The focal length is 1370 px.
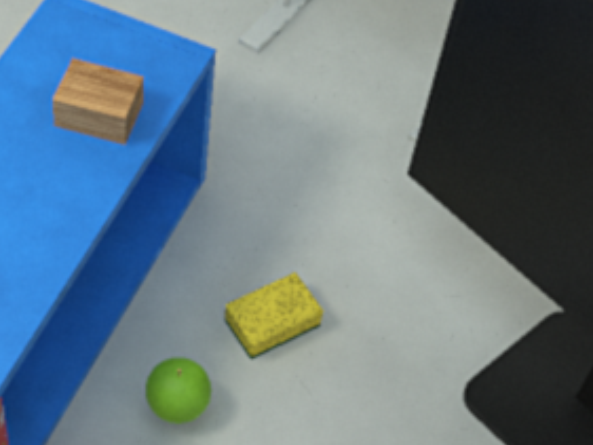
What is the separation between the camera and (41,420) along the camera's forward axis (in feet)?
4.321

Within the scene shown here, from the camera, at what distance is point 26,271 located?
1.183 m

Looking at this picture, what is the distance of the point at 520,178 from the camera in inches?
49.66

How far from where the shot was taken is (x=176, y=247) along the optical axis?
4.821ft

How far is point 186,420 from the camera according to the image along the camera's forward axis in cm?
132.2

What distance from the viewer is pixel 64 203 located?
1229 millimetres

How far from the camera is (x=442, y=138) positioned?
1319 millimetres

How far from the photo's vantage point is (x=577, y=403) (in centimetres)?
139.8

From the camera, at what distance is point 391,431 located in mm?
1369
